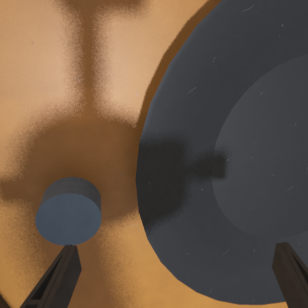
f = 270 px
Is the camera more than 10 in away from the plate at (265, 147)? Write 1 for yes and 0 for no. 0
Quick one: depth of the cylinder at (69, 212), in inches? 6.3
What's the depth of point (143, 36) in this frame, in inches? 5.9
